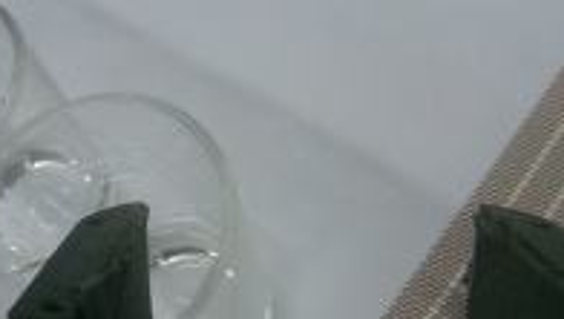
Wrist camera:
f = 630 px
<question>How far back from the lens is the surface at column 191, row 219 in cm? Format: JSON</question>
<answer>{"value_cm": 24}</answer>
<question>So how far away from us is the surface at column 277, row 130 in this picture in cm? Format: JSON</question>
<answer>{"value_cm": 25}</answer>
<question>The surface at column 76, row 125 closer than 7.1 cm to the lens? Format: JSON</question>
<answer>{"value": false}</answer>
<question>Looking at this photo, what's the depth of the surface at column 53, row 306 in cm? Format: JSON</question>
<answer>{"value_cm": 7}</answer>
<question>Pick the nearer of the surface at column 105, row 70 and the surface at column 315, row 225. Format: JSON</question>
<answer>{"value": "surface at column 315, row 225"}</answer>
